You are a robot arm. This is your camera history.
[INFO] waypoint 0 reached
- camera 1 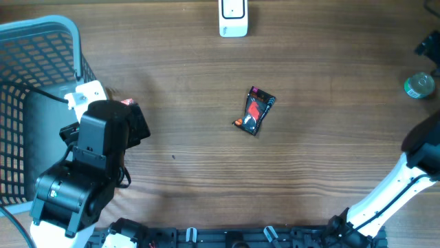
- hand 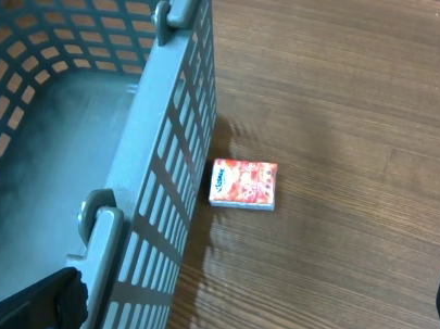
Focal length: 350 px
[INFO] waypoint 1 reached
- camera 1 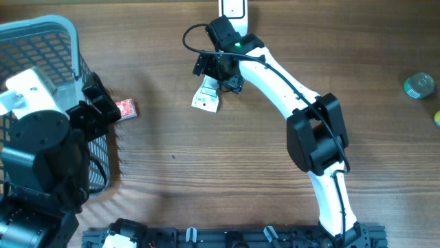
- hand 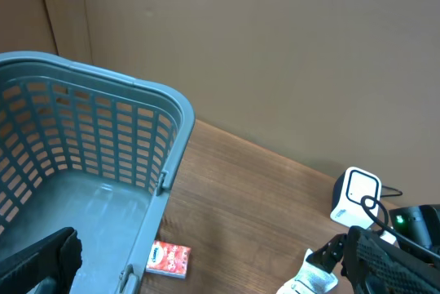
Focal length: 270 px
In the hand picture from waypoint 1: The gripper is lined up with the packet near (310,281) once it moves 156 mm right and 307 mm down.
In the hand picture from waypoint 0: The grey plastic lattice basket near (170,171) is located 164 mm from the end effector's fingertips.
